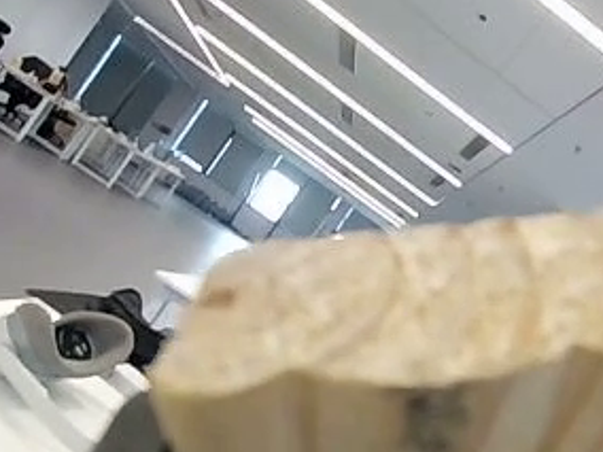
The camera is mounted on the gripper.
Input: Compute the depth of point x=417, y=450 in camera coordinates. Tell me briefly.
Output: Its depth is about 2.2 in.
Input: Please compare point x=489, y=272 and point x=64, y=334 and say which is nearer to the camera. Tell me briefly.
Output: It looks like point x=489, y=272 is nearer.
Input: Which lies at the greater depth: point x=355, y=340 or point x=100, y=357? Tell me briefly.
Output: My answer is point x=100, y=357.
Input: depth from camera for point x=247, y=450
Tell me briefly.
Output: I'd say 2.4 in.
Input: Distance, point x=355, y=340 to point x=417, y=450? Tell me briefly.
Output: Best guess: 0.5 in.
